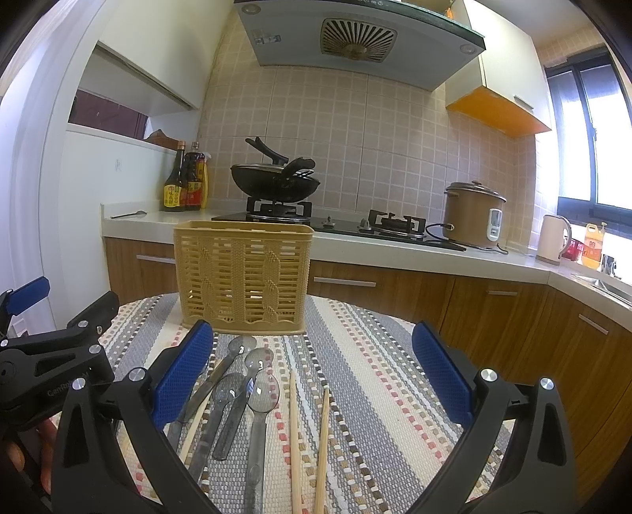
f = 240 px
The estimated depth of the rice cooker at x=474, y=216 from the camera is 77.9 centimetres.
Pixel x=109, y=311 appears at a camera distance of 11.5 centimetres.
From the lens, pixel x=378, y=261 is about 53.5 centimetres away.
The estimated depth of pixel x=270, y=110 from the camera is 98.7 centimetres.
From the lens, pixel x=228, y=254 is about 28.8 centimetres away.
